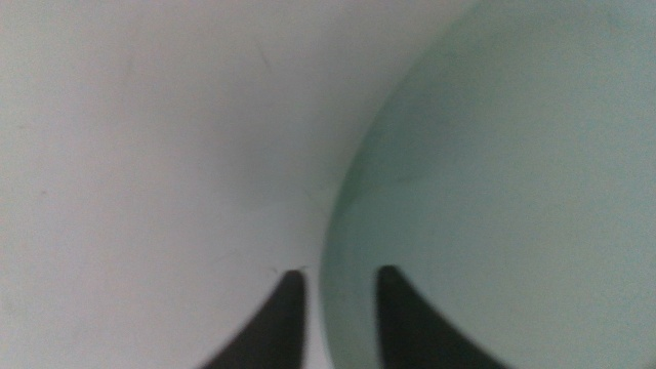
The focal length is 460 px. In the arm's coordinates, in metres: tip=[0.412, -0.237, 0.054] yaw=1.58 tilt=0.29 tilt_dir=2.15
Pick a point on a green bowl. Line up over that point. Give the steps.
Green bowl: at (513, 175)
Spot straight below the gripper: (318, 252)
Error right in the picture ≈ 0.070 m
Error up in the picture ≈ 0.018 m
Picture right, in the arm's axes = (cos(yaw), sin(yaw)) = (cos(1.58), sin(1.58)) = (-0.009, 1.000)
Picture up, in the arm's axes = (-sin(yaw), cos(yaw)) = (-1.000, -0.009)
Move = error right × picture right + error up × picture up = 0.070 × (-0.009, 1.000) + 0.018 × (-1.000, -0.009) = (-0.019, 0.070) m
New position = tip + move = (0.412, -0.237) + (-0.019, 0.070) = (0.393, -0.167) m
Length of the move = √((-0.019)² + 0.070²) = 0.073 m
Lined up to begin with (within 0.02 m)? 0.073 ≥ 0.02, so no
